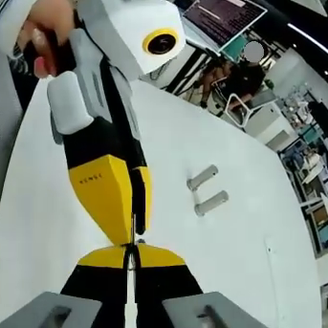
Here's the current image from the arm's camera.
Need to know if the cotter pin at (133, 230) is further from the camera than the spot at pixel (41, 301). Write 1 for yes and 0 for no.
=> 1
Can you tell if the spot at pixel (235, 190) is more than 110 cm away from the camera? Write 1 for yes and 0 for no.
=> 0
